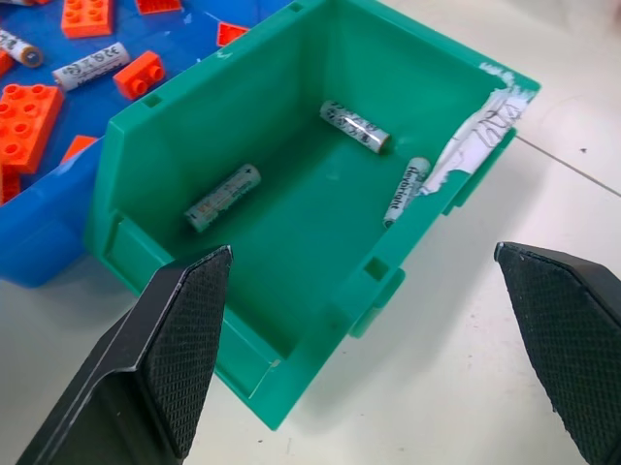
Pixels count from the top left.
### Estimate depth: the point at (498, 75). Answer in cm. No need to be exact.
Looks like 19 centimeters.

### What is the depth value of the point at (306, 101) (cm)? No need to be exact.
It's roughly 25 centimeters from the lens.

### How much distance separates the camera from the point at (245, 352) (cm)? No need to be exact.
The camera is 14 centimeters from the point at (245, 352).

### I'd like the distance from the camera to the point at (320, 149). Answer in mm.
Roughly 258 millimeters.

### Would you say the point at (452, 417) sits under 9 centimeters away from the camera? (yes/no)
no

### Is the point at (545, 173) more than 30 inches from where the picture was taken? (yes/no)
no

